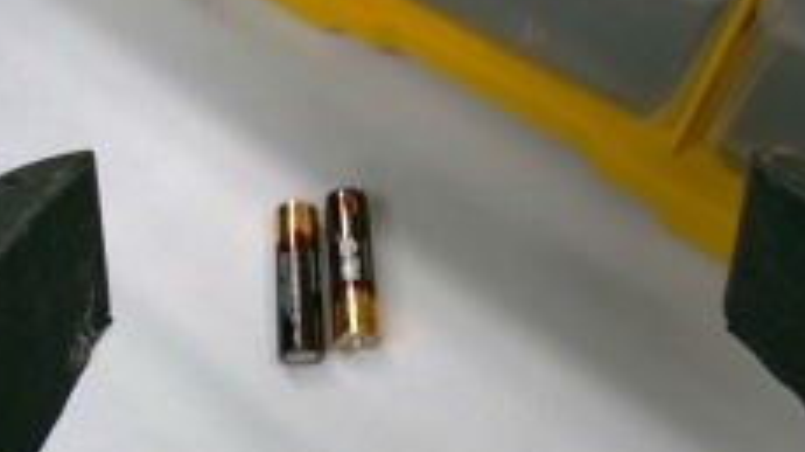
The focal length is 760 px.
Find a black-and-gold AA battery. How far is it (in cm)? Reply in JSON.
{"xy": [348, 215], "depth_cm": 23.5}
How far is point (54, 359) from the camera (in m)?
0.083
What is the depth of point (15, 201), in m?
0.081
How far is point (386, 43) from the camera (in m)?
0.274
